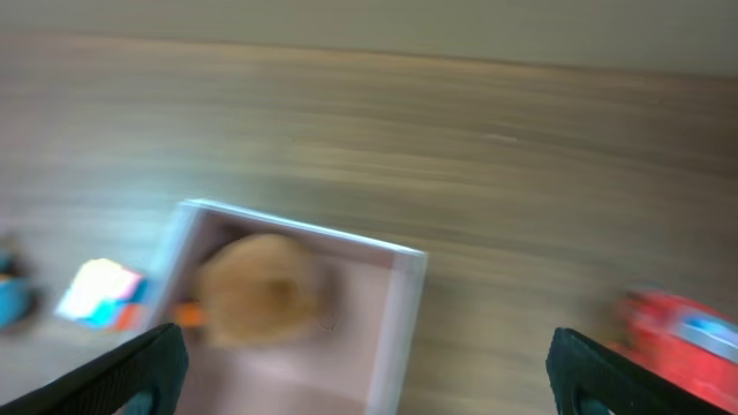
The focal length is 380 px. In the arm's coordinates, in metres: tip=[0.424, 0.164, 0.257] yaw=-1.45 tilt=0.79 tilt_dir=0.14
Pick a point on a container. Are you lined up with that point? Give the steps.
Container: pixel (329, 374)
Going straight down, the gripper lands at: (372, 347)
Gap right in the picture ≈ -0.039 m
Gap up in the picture ≈ -0.022 m
Picture right, in the arm's axes = (cos(yaw), sin(yaw)) = (cos(-1.45), sin(-1.45)) = (0.121, -0.993)
Picture up, in the arm's axes = (-sin(yaw), cos(yaw)) = (0.993, 0.121)
Move = gap right * picture right + gap up * picture up = -0.039 * (0.121, -0.993) + (-0.022) * (0.993, 0.121) = (-0.027, 0.036) m
Target = tip + move = (0.424, 0.164) + (-0.027, 0.036) = (0.397, 0.200) m
Length of the move = sqrt((-0.027)^2 + 0.036^2) = 0.045 m
Lined up (within 0.02 m)? 0.045 >= 0.02, so no
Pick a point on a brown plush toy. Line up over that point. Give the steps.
Brown plush toy: pixel (257, 292)
Going straight down, the gripper lands at: (372, 347)
Gap right in the picture ≈ -0.089 m
Gap up in the picture ≈ 0.040 m
Picture right, in the arm's axes = (cos(yaw), sin(yaw)) = (cos(-1.45), sin(-1.45)) = (0.121, -0.993)
Picture up, in the arm's axes = (-sin(yaw), cos(yaw)) = (0.993, 0.121)
Move = gap right * picture right + gap up * picture up = -0.089 * (0.121, -0.993) + 0.040 * (0.993, 0.121) = (0.029, 0.093) m
Target = tip + move = (0.424, 0.164) + (0.029, 0.093) = (0.453, 0.257) m
Length of the move = sqrt(0.029^2 + 0.093^2) = 0.097 m
Lined up to begin with (within 0.02 m)? 0.097 >= 0.02, so no
